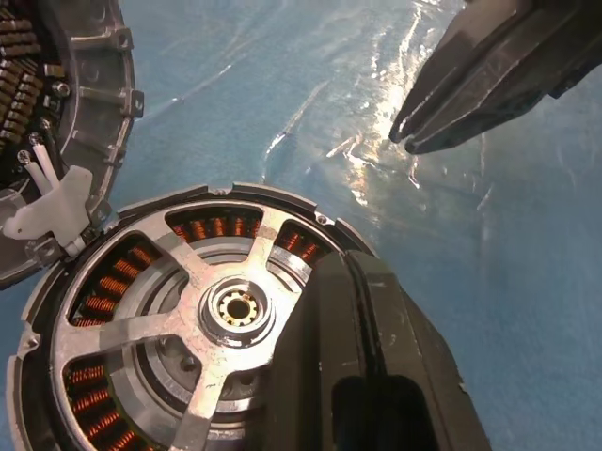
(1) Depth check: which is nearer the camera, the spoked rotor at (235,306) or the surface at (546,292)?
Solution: The spoked rotor at (235,306) is nearer the lens.
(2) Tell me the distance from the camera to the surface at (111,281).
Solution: 0.095 m, roughly.
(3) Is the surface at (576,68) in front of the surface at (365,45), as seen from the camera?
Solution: Yes.
